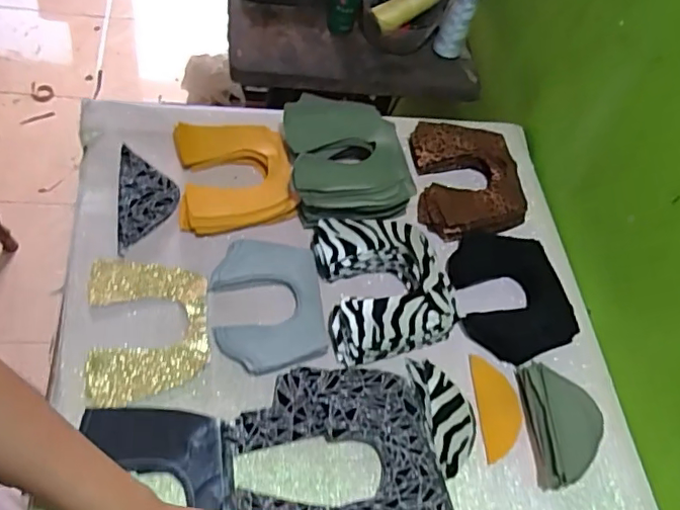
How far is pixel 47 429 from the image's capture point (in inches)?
14.98

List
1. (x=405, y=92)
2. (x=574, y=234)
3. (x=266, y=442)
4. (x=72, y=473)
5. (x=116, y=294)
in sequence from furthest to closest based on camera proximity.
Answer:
1. (x=405, y=92)
2. (x=574, y=234)
3. (x=116, y=294)
4. (x=266, y=442)
5. (x=72, y=473)

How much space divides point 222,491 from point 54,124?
142.5 centimetres

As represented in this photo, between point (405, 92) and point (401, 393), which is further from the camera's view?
point (405, 92)

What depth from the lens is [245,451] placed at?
53.1cm

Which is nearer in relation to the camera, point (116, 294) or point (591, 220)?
point (116, 294)

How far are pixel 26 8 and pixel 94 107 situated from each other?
4.878ft

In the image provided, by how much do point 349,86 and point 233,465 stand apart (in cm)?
57.3

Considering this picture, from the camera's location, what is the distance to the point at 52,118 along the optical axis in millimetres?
1597

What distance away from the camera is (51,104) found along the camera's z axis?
1.607 m

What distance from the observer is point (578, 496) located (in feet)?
1.915

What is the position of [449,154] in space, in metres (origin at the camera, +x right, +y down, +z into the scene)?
(0.143, -0.132, 0.770)

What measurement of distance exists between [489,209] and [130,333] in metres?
0.458

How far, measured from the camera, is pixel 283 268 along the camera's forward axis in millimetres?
643

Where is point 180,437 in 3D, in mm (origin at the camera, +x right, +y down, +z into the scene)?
(-149, 171, 523)

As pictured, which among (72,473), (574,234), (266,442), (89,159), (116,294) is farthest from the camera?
(574,234)

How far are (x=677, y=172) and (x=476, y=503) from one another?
380 mm

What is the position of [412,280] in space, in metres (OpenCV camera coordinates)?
(0.081, 0.030, 0.657)

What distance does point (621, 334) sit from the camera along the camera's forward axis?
2.178 ft

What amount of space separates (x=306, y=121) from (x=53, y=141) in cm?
119.1

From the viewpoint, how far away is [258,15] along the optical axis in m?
0.920

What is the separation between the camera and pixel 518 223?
75.0 cm

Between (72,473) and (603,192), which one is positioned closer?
(72,473)
